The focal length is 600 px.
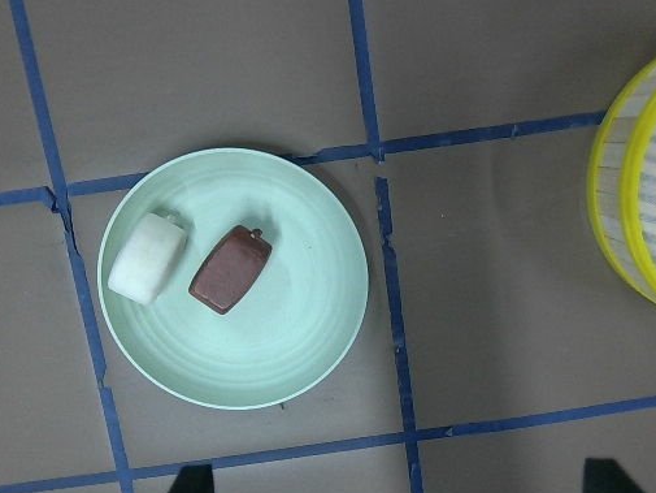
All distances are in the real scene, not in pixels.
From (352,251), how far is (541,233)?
0.496 feet

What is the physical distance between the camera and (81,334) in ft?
1.594

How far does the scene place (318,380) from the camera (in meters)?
0.466

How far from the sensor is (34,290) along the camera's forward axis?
18.88 inches

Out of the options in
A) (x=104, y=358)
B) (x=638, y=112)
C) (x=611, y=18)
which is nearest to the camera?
(x=638, y=112)

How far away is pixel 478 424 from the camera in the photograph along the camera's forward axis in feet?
1.641

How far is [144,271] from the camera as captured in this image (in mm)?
432

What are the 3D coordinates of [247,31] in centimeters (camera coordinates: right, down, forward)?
(-5.9, -15.7, 44.7)

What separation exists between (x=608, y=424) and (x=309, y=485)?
10.20 inches

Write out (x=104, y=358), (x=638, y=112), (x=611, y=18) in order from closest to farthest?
(x=638, y=112) → (x=611, y=18) → (x=104, y=358)

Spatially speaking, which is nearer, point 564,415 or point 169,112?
point 169,112

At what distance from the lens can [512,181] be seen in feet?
1.526

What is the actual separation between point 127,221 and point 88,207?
0.041m

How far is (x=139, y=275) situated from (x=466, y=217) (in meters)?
0.249

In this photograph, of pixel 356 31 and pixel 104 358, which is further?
pixel 104 358

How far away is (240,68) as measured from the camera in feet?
1.480

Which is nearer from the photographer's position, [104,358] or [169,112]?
[169,112]

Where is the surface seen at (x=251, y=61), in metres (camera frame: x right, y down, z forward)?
(-0.056, -0.136, 0.450)

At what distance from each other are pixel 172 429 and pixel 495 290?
28.9cm

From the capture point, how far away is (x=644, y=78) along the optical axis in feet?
1.418

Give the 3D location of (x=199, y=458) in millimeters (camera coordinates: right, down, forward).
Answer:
(-108, 178, 504)

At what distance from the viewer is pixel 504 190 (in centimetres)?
46.7

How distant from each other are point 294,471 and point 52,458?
20.1 cm
